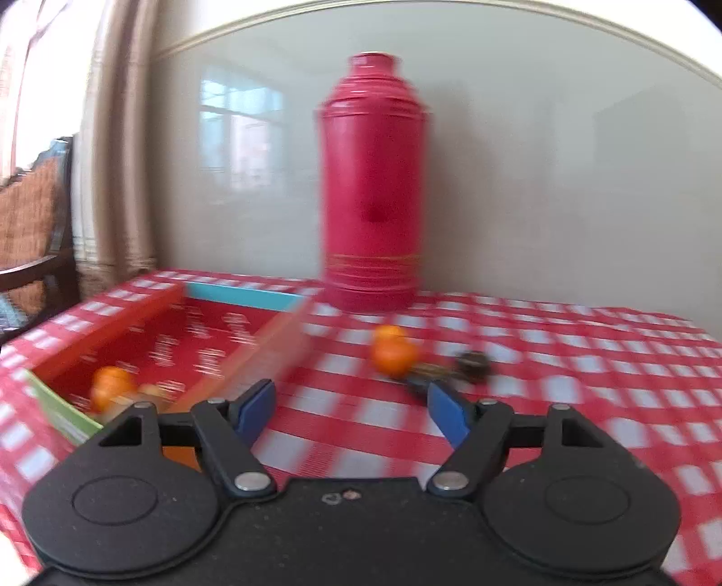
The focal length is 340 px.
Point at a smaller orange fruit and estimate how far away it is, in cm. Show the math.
Position in the image: (395, 357)
Edges: (379, 371), (407, 339)
Apparent size = sqrt((407 - 379)^2 + (371 - 339)^2) = 43 px
Real size ≈ 3.9 cm
Distance from the camera = focal length * real size / apparent size = 340 * 3.9 / 43 = 30.8 cm
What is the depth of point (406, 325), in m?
0.412
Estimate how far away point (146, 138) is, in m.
0.620
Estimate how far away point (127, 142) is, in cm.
54.3
